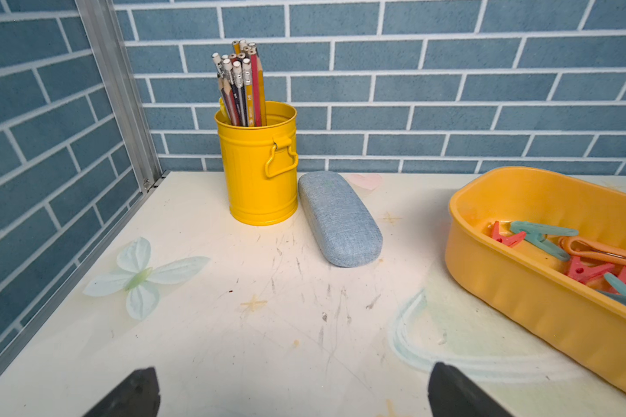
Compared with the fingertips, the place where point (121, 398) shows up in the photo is lower.
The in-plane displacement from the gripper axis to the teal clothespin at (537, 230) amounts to 27 centimeters to the right and 8 centimeters down.
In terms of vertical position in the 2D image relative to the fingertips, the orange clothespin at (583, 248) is further up.
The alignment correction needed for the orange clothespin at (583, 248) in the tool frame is 30 centimeters to the right and 8 centimeters down.
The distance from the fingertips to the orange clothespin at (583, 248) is 36 centimeters.
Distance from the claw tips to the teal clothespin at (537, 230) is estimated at 36 centimeters.
